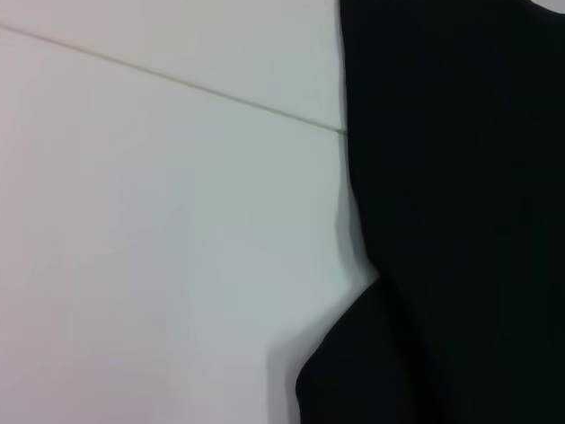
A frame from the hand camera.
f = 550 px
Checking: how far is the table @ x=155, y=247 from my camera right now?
~24.2 cm
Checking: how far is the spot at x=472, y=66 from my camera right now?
~43.5 cm
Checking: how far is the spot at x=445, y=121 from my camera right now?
~37.3 cm
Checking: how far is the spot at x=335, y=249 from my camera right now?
~28.1 cm
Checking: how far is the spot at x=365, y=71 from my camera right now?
~38.4 cm
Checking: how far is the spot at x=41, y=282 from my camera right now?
~21.4 cm
